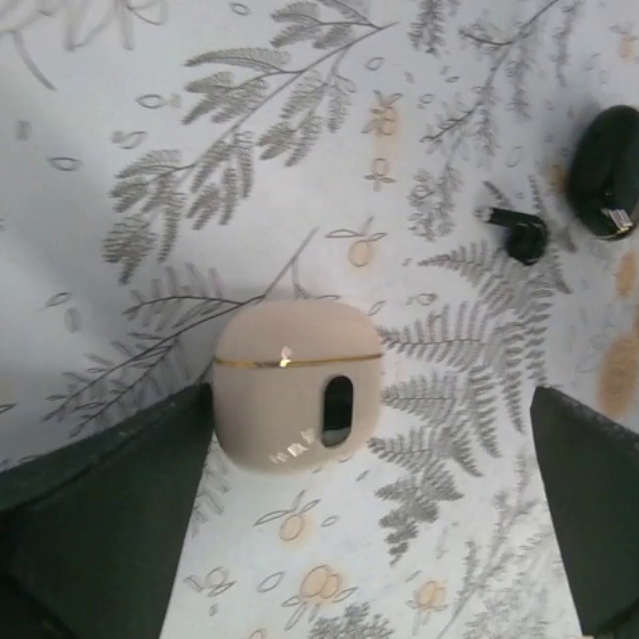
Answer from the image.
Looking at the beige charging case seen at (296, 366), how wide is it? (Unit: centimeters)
I'd say 4 cm.
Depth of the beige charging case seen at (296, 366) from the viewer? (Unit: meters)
0.14 m or so.
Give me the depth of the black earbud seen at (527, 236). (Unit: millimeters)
219 mm.
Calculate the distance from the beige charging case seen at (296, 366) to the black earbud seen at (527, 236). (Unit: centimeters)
Just about 12 cm.
